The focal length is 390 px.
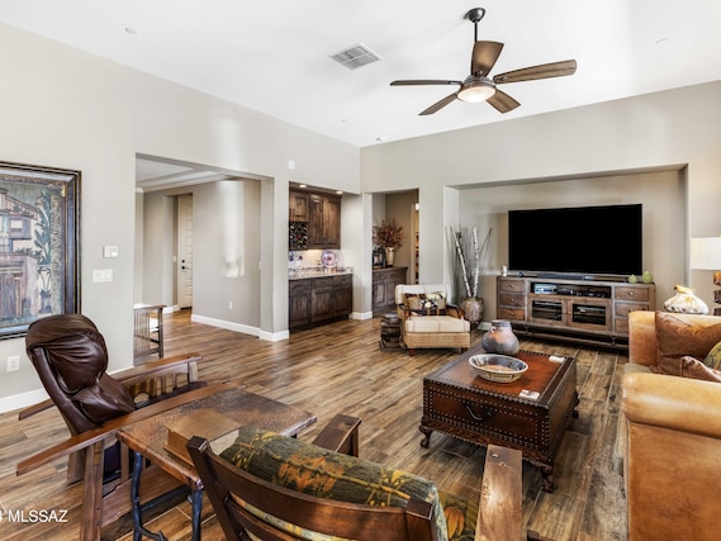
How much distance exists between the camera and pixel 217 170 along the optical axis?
489cm

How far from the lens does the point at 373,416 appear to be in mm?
3175

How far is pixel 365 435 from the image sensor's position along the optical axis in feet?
9.33

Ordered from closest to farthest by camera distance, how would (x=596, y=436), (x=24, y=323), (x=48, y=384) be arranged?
(x=48, y=384)
(x=596, y=436)
(x=24, y=323)

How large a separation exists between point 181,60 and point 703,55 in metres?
5.12

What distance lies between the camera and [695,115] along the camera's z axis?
441 cm

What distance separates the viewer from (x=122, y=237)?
3968 mm

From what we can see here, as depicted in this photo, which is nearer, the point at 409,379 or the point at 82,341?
the point at 82,341

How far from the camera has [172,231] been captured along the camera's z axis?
27.2 feet

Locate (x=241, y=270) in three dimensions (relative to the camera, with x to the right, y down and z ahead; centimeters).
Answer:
(-196, 0, 637)

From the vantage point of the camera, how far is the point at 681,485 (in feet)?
4.89

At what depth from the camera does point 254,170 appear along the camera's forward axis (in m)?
5.27

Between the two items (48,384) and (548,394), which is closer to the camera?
(48,384)

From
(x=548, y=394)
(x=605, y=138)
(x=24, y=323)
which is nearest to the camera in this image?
(x=548, y=394)

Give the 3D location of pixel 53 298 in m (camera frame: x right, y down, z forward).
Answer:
(-2.76, 0.25, 3.49)

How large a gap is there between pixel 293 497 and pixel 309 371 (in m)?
3.67

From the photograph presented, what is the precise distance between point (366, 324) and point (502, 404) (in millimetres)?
4539

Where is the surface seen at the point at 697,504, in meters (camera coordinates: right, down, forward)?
(1.29, 0.90, 1.47)

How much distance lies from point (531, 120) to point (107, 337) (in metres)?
5.89

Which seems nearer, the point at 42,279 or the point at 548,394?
the point at 548,394

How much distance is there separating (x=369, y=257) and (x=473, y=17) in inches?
183

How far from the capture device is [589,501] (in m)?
2.11

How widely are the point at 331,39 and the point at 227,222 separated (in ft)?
12.9
